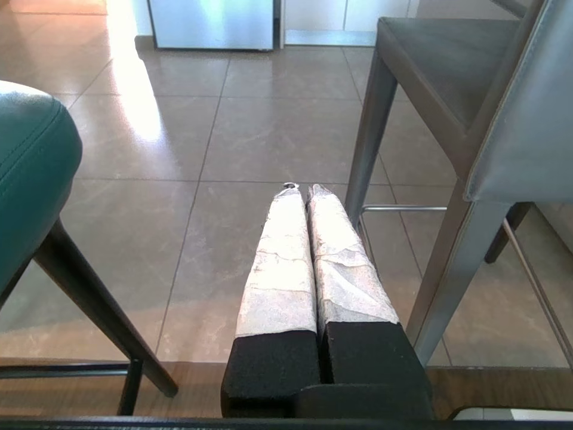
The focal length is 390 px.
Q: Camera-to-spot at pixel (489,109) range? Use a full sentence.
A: The range from the camera to the spot at pixel (489,109) is 32.4 centimetres.
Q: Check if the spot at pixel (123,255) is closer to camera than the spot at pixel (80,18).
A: Yep.
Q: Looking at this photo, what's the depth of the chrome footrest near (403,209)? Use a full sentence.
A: From the lens, the chrome footrest near (403,209) is about 93.9 centimetres away.
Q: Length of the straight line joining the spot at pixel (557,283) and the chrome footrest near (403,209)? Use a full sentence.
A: The spot at pixel (557,283) and the chrome footrest near (403,209) sit about 43.1 centimetres from each other.
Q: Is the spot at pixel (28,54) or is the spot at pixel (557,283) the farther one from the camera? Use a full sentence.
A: For the spot at pixel (28,54) versus the spot at pixel (557,283), the deeper object is the spot at pixel (28,54).
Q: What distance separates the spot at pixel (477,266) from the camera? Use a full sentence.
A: The spot at pixel (477,266) is at a depth of 41.2 centimetres.
